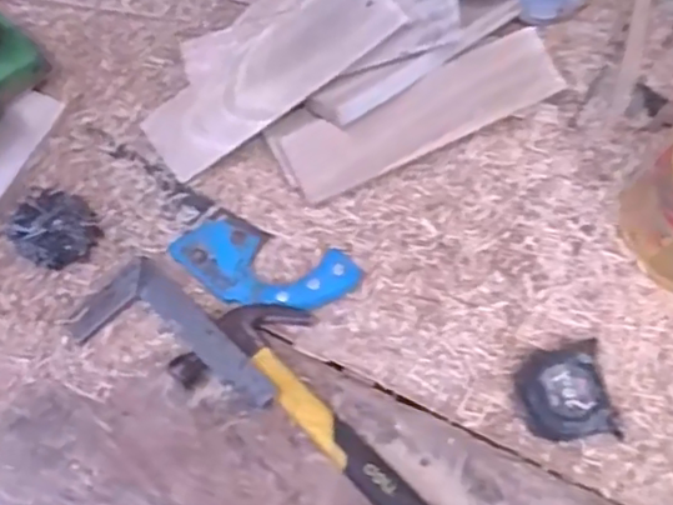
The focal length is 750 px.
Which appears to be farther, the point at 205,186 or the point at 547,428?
the point at 205,186

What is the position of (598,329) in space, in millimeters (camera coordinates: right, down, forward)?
(244, 72, 717)

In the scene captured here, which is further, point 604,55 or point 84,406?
point 604,55

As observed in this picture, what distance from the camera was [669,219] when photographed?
681 mm

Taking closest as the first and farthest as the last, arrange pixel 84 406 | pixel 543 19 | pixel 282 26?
pixel 84 406 → pixel 282 26 → pixel 543 19

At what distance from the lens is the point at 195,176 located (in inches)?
29.34

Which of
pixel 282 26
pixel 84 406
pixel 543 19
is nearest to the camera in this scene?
pixel 84 406

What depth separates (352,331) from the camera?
0.732 m

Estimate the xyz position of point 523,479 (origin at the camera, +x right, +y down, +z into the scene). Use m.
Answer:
(0.163, 0.197, 0.666)

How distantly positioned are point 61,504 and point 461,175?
1.591 ft

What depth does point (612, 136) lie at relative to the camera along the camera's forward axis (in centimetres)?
78.2

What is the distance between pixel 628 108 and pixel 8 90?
2.061 ft

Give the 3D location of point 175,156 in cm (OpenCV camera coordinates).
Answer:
(-16.1, -9.5, 74.4)

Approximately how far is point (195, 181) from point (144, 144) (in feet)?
0.239

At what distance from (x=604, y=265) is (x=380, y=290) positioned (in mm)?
220

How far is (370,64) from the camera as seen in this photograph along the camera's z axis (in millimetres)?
726

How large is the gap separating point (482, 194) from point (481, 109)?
0.085 metres

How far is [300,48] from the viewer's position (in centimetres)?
72.1

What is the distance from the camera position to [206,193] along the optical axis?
75.4 cm

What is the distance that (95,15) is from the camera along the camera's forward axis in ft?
2.578

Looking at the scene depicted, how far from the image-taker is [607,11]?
2.735 feet

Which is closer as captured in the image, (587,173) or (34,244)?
(34,244)

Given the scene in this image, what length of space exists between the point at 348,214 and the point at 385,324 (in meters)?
0.115
